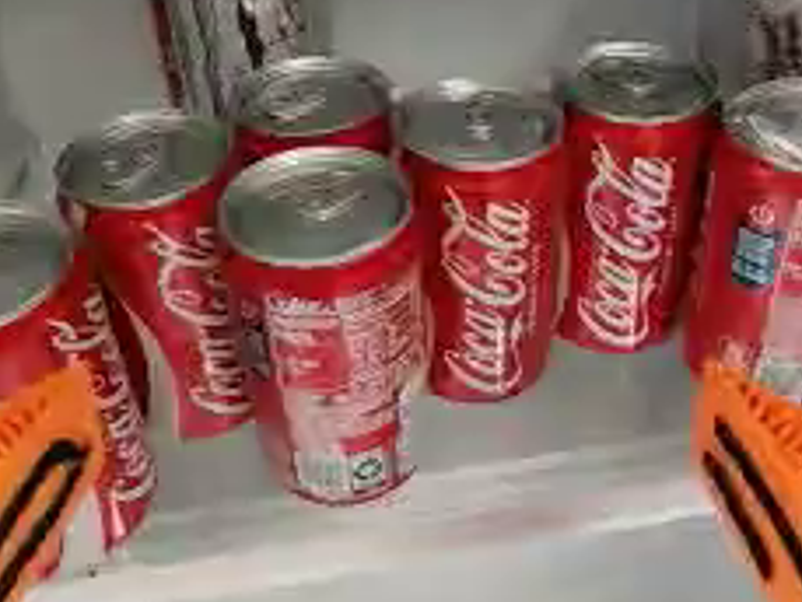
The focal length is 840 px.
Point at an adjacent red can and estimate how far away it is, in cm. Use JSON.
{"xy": [635, 215], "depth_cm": 27.4}
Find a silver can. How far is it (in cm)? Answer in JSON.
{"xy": [229, 8], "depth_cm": 31.4}
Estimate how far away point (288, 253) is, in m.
0.215
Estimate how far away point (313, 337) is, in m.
0.223
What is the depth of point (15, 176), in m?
0.421
